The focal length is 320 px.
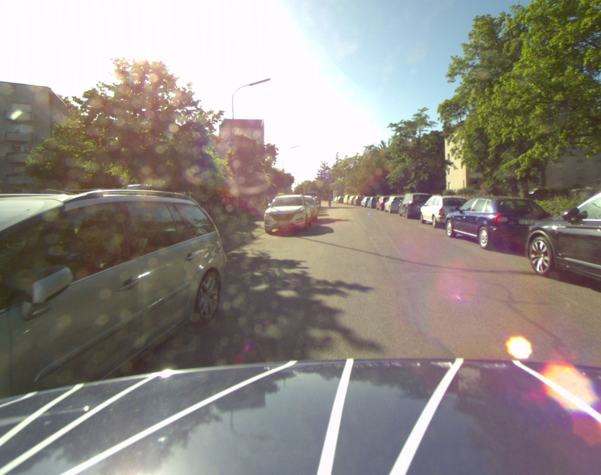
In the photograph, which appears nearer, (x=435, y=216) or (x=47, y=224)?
(x=47, y=224)

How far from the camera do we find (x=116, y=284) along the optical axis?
2.98 meters

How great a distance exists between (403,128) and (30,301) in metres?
45.9

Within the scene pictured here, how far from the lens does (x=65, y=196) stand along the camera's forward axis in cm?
1773

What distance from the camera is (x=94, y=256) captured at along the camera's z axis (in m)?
2.81

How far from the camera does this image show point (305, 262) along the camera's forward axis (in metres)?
8.30

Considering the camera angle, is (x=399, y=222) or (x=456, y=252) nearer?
(x=456, y=252)

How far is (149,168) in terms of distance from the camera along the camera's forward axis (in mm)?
14133

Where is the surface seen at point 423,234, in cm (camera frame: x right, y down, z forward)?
(463, -8, 1156)

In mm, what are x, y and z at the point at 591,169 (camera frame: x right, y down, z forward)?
(46804, -10463, 44435)

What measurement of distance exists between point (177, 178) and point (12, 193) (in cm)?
4419

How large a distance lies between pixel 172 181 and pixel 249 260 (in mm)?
10052

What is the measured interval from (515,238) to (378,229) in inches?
265

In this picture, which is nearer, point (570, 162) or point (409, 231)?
point (409, 231)

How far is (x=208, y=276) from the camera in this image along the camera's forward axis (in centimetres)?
437

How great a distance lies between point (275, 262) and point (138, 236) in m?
5.46

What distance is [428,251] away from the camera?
834 cm

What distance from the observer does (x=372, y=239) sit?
34.8 ft

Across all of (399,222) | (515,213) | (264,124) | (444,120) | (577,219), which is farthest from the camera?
(264,124)

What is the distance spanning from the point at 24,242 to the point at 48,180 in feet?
140

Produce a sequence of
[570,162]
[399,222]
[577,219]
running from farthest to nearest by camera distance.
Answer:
[570,162]
[399,222]
[577,219]

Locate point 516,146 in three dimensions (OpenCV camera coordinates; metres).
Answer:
(15.41, -6.38, 20.37)

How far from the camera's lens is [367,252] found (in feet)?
28.2
